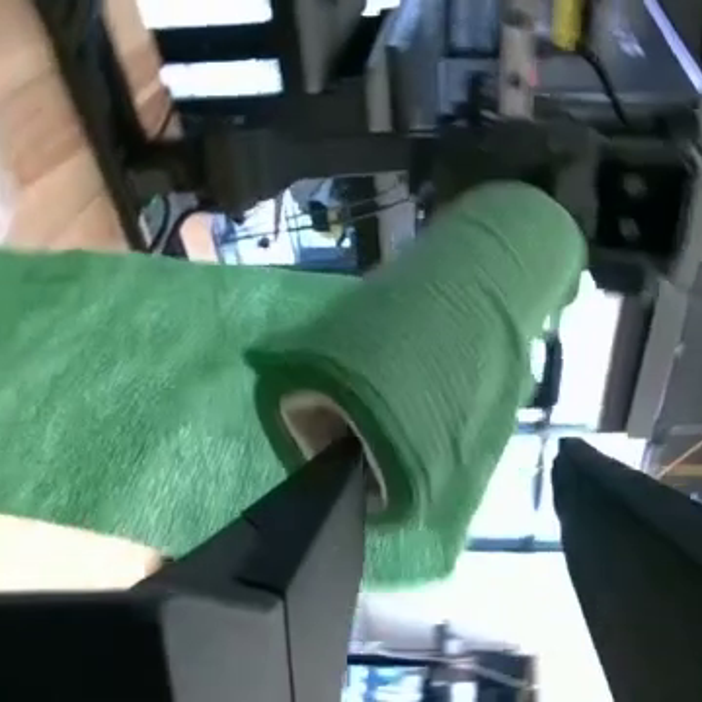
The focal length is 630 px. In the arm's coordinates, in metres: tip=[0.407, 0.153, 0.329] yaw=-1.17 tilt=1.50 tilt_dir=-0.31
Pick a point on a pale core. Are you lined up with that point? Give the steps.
Pale core: pixel (322, 414)
Where the gripper would land if lowered straight down: (433, 463)
Error right in the picture ≈ -0.003 m
Error up in the picture ≈ 0.009 m
Picture right, in the arm's axes = (cos(yaw), sin(yaw)) = (cos(-1.17), sin(-1.17)) = (0.390, -0.921)
Picture up, in the arm's axes = (-sin(yaw), cos(yaw)) = (0.921, 0.390)
Move = error right × picture right + error up × picture up = -0.003 × (0.390, -0.921) + 0.009 × (0.921, 0.390) = (0.007, 0.006) m
Target = tip + move = (0.407, 0.153) + (0.007, 0.006) = (0.414, 0.159) m
Length of the move = √(0.007² + 0.006²) = 0.009 m
Lined up (within 0.02 m)? 0.009 < 0.02, so yes
